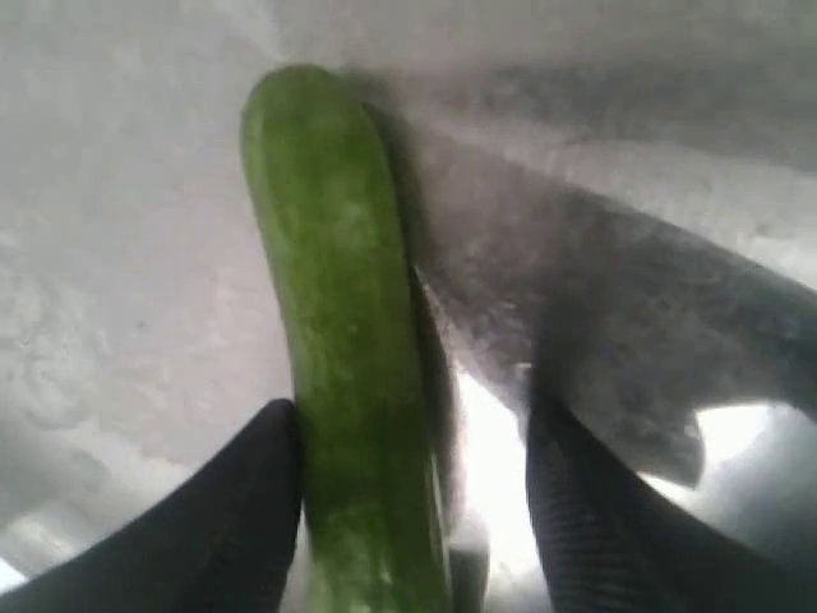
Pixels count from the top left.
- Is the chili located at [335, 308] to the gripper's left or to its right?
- Left.
